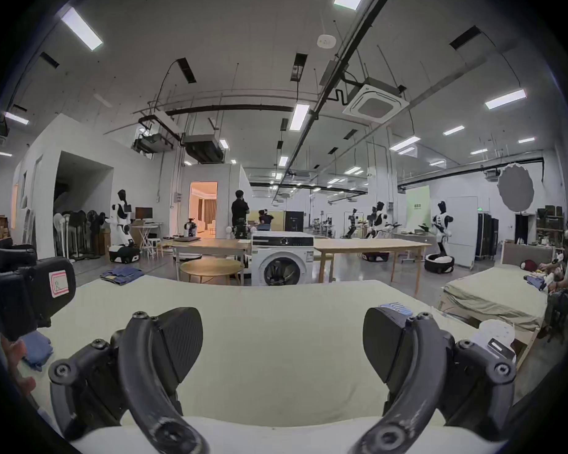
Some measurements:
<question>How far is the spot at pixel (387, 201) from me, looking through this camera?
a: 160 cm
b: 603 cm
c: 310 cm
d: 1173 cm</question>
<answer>b</answer>
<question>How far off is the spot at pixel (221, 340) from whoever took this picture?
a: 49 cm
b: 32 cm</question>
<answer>a</answer>
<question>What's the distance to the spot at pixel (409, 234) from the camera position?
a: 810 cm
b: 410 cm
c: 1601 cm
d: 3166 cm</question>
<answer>b</answer>
